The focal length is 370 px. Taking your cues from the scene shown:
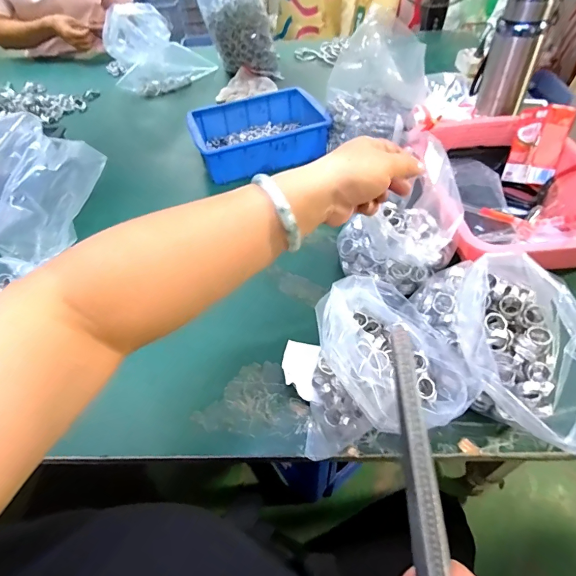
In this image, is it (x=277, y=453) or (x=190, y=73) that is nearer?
(x=277, y=453)

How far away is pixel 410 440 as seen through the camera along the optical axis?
227 mm

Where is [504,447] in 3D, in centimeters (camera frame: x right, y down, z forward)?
(20.9, 15.4, 36.2)

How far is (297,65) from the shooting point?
1.014 m

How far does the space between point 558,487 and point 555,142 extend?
82.0 cm

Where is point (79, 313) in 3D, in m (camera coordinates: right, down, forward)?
(-0.126, 0.015, 0.226)

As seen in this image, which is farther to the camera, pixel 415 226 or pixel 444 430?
pixel 415 226

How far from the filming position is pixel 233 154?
0.647 metres

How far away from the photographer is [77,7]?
1.140 meters

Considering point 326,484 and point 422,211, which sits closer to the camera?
point 422,211

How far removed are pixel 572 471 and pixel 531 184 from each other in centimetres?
76.1

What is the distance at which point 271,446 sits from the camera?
0.378 m

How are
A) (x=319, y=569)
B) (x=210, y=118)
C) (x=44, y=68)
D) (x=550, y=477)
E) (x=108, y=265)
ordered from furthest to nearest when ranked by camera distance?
(x=44, y=68) → (x=550, y=477) → (x=210, y=118) → (x=319, y=569) → (x=108, y=265)

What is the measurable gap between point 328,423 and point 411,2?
2.691 meters

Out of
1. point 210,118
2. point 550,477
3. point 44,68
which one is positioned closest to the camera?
point 210,118

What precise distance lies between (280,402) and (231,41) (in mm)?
880

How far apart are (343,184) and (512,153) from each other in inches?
17.62

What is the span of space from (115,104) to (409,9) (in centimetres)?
216.0

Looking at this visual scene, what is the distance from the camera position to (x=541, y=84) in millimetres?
1736

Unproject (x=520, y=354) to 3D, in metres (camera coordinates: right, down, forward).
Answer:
(0.229, 0.065, 0.368)

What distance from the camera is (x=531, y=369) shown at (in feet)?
1.193

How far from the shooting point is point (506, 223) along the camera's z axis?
1.675 ft

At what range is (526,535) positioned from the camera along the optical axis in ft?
2.922
